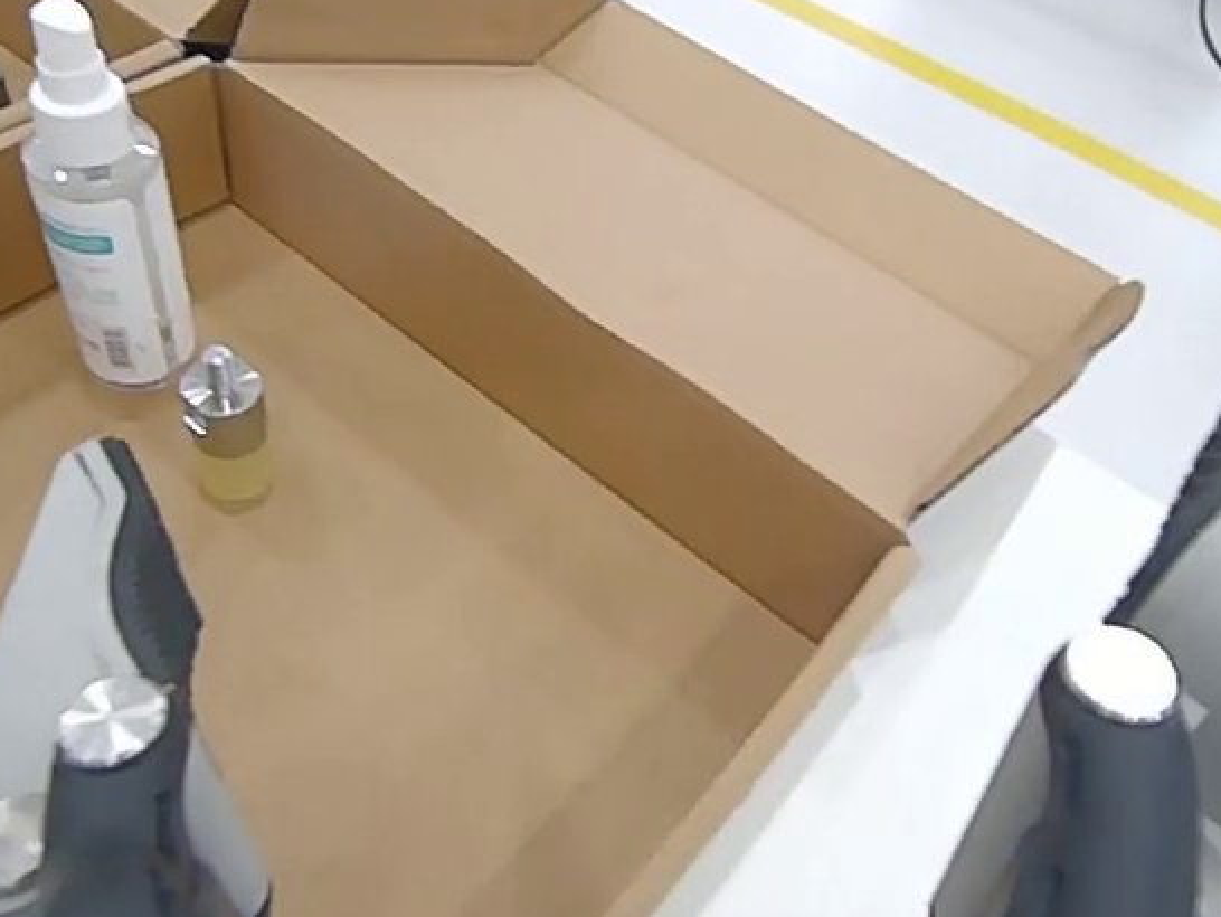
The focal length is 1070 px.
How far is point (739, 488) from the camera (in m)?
0.35
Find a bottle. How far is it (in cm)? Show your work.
Position in the image: (99, 200)
Endpoints: (36, 210), (165, 175)
Apparent size = sqrt((165 - 36)**2 + (210 - 175)**2) = 134 px
Physical size ~ 4.0 cm
Distance from the camera = focal length * physical size / apparent size = 1070 * 4.0 / 134 = 31.9 cm
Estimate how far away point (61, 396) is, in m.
0.38
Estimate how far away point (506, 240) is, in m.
0.38
